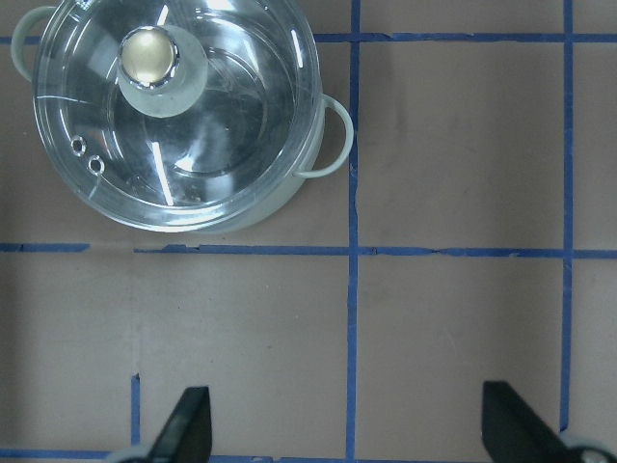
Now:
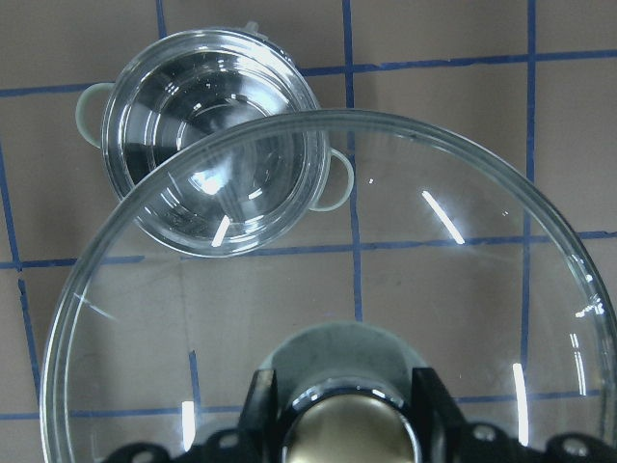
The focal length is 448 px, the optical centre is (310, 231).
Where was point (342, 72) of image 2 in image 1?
[348, 41]
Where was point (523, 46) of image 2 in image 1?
[558, 23]
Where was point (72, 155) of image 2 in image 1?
[21, 117]
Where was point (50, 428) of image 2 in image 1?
out of view
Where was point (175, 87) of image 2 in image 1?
hidden
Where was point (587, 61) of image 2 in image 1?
out of view
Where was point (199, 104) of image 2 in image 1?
hidden
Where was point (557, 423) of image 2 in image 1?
out of view
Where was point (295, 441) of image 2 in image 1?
moved
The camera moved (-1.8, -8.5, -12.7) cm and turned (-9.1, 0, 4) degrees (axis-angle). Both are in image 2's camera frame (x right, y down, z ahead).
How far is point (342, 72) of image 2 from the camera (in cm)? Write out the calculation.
Same point in image 1: (348, 41)
Lens distortion: small
Corrected for the turn = (348, 41) rotated by (9.1, 0, -4) degrees = (334, -52)
Disparity in y = -52 - 72 = -124 px
Pixels from centre = -52 - 231 = -283 px
Depth = (focal length × move down - pixels from centre × move ahead) / disparity = (448 × (-8.5) - (-283) × (-12.7)) / (-124) = (-3808 - 3594.1) / (-124) = -7402.1 / (-124) = 59.7 cm
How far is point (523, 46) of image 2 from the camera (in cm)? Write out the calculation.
Same point in image 1: (558, 23)
Lens distortion: small
Corrected for the turn = (558, 23) rotated by (9.1, 0, -4) degrees = (563, -91)
Disparity in y = -91 - 46 = -137 px
Pixels from centre = -91 - 231 = -322 px
Depth = (focal length × move down - pixels from centre × move ahead) / disparity = (448 × (-8.5) - (-322) × (-12.7)) / (-137) = (-3808 - 4089.4) / (-137) = -7897.4 / (-137) = 57.6 cm
